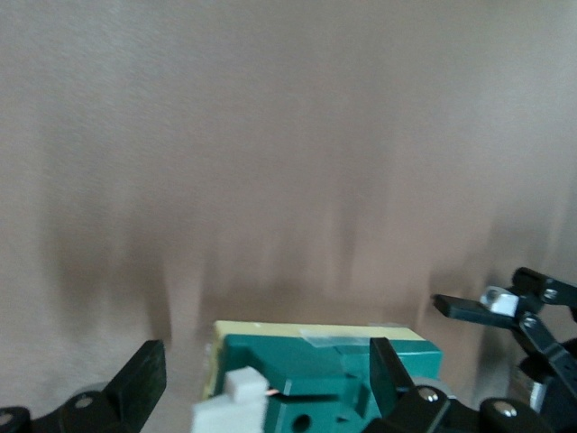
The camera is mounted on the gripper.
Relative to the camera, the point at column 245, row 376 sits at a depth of 13 cm.
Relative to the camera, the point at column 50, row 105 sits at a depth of 13 cm.
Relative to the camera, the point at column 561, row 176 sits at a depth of 25 cm.
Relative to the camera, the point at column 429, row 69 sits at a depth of 19 cm.
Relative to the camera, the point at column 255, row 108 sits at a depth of 16 cm.
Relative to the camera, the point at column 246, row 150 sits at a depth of 16 cm.
